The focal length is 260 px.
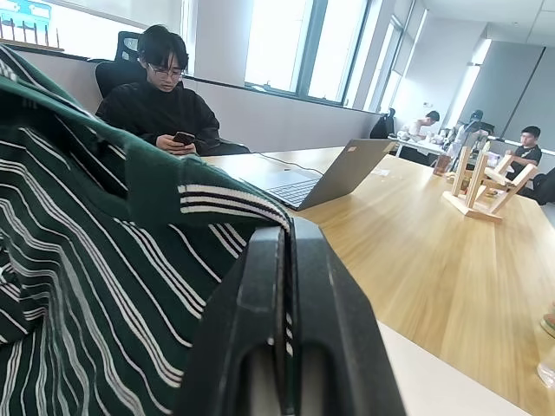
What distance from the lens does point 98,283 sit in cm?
14.0

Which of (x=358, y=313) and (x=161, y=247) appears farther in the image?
(x=161, y=247)

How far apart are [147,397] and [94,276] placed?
2.66 inches

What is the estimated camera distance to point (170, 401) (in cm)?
11.7

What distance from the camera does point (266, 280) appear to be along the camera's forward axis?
0.219ft

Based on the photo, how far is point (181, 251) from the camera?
11.6 cm

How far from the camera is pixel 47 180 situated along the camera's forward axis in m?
0.151

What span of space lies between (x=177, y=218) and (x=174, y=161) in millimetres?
23

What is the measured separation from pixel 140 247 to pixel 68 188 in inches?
2.51

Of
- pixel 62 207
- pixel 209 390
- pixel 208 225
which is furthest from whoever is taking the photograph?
pixel 62 207

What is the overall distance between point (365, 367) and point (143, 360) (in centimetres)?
11.8

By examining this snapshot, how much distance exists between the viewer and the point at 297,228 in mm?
85

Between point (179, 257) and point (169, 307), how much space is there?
0.025 meters

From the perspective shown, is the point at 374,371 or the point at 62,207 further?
the point at 62,207

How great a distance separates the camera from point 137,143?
11.3cm

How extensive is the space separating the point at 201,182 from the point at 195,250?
0.104ft

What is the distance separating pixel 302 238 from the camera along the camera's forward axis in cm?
8.0

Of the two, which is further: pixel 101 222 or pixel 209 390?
pixel 101 222

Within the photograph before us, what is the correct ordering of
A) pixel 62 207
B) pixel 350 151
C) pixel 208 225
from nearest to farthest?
pixel 208 225, pixel 62 207, pixel 350 151

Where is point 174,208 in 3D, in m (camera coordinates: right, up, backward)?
(-0.043, 0.004, -0.106)

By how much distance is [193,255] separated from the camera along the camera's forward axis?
0.114m

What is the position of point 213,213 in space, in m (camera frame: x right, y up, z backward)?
(-0.025, 0.002, -0.099)

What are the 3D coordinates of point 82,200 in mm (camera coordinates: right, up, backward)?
(-108, 10, -143)
